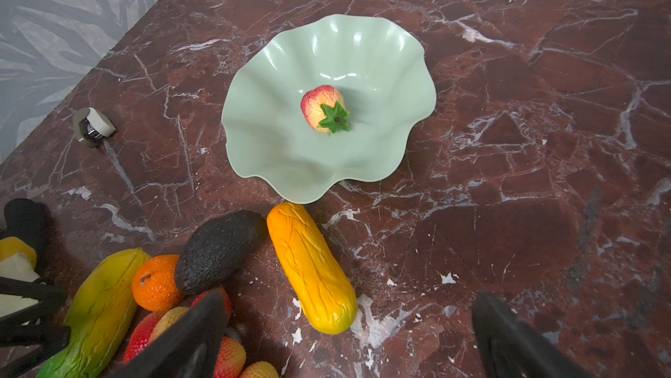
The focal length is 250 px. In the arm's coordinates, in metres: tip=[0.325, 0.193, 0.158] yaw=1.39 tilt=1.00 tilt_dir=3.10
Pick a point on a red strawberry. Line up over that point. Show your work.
Red strawberry: at (142, 333)
Spot straight below the gripper: (380, 308)
Offset right in the picture ≈ -0.187 m
Offset up in the picture ≈ -0.015 m
Picture right, in the arm's axes = (cos(yaw), sin(yaw)) = (cos(1.39), sin(1.39)) = (0.180, 0.984)
Picture up, in the arm's axes = (-sin(yaw), cos(yaw)) = (-0.984, 0.180)
Move = offset right × picture right + offset up × picture up = -0.187 × (0.180, 0.984) + (-0.015) × (-0.984, 0.180) = (-0.019, -0.187) m
Target = tip + move = (0.325, 0.193) + (-0.019, -0.187) = (0.306, 0.006) m
Distance to move = √((-0.019)² + (-0.187)²) = 0.188 m
Lined up before moving (within 0.02 m)? 0.188 ≥ 0.02, so no
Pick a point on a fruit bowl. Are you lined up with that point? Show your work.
Fruit bowl: at (356, 53)
Spot straight below the gripper: (380, 308)
Offset right in the picture ≈ -0.006 m
Offset up in the picture ≈ 0.262 m
Picture right, in the arm's axes = (cos(yaw), sin(yaw)) = (cos(1.39), sin(1.39)) = (0.180, 0.984)
Picture up, in the arm's axes = (-sin(yaw), cos(yaw)) = (-0.984, 0.180)
Move = offset right × picture right + offset up × picture up = -0.006 × (0.180, 0.984) + 0.262 × (-0.984, 0.180) = (-0.259, 0.041) m
Target = tip + move = (0.325, 0.193) + (-0.259, 0.041) = (0.066, 0.234) m
Distance to move = √((-0.259)² + 0.041²) = 0.262 m
Lined up (within 0.02 m)? 0.262 ≥ 0.02, so no
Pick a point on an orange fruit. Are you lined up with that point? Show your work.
Orange fruit: at (156, 293)
Spot straight below the gripper: (380, 308)
Offset right in the picture ≈ -0.206 m
Offset up in the picture ≈ 0.013 m
Picture right, in the arm's axes = (cos(yaw), sin(yaw)) = (cos(1.39), sin(1.39)) = (0.180, 0.984)
Picture up, in the arm's axes = (-sin(yaw), cos(yaw)) = (-0.984, 0.180)
Move = offset right × picture right + offset up × picture up = -0.206 × (0.180, 0.984) + 0.013 × (-0.984, 0.180) = (-0.050, -0.200) m
Target = tip + move = (0.325, 0.193) + (-0.050, -0.200) = (0.275, -0.007) m
Distance to move = √((-0.050)² + (-0.200)²) = 0.206 m
Lined up (within 0.02 m)? 0.206 ≥ 0.02, so no
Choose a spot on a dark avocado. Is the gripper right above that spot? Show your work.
Dark avocado: at (223, 240)
Spot straight below the gripper: (380, 308)
Offset right in the picture ≈ -0.138 m
Offset up in the picture ≈ 0.052 m
Picture right, in the arm's axes = (cos(yaw), sin(yaw)) = (cos(1.39), sin(1.39)) = (0.180, 0.984)
Picture up, in the arm's axes = (-sin(yaw), cos(yaw)) = (-0.984, 0.180)
Move = offset right × picture right + offset up × picture up = -0.138 × (0.180, 0.984) + 0.052 × (-0.984, 0.180) = (-0.076, -0.126) m
Target = tip + move = (0.325, 0.193) + (-0.076, -0.126) = (0.249, 0.067) m
Distance to move = √((-0.076)² + (-0.126)²) = 0.147 m
Lined up (within 0.02 m)? 0.147 ≥ 0.02, so no
